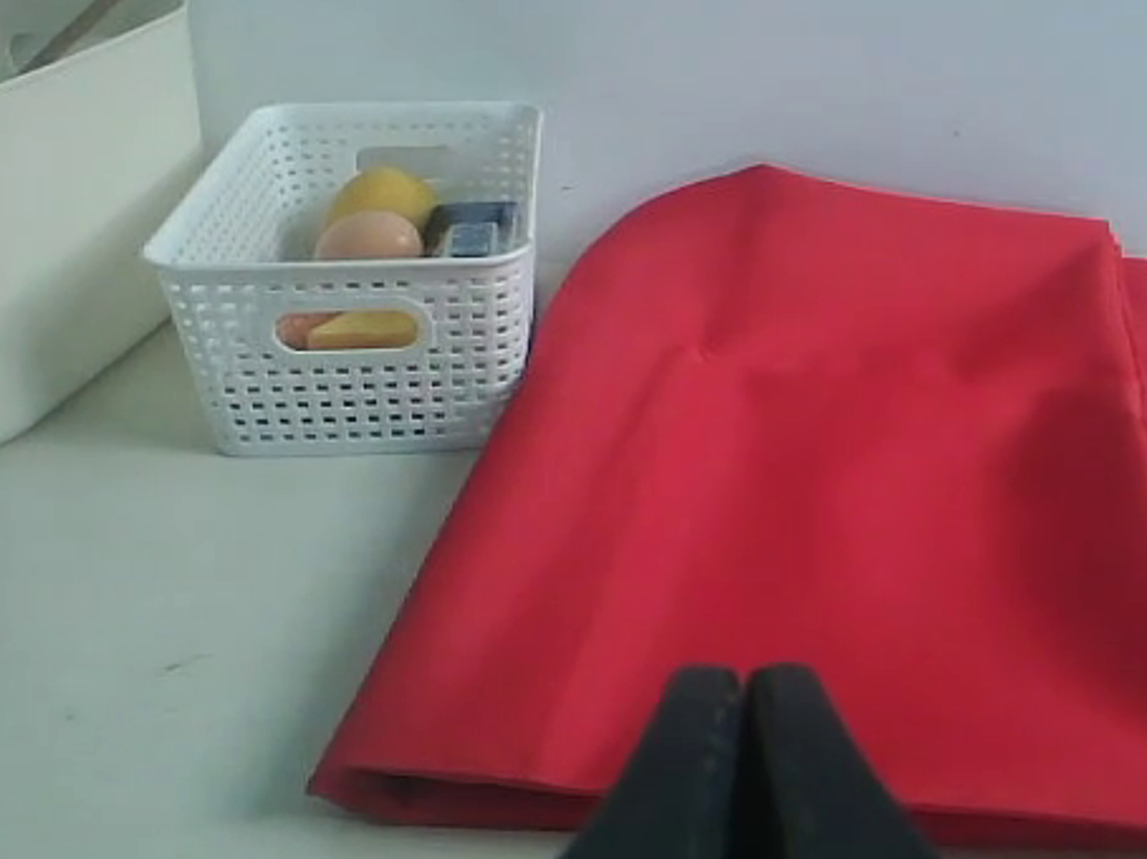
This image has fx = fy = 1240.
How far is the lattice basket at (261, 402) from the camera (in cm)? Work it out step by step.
Actual span ≈ 14.0 cm
Opposite edges: (160, 279), (534, 279)
Span in the image = 534 − 160 = 374 px
Distance from the camera = focal length × actual span ÷ span in the image = 1240 × 14.0 ÷ 374 = 46.4 cm
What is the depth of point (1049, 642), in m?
0.403
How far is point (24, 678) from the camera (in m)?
0.399
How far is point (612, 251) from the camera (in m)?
0.628
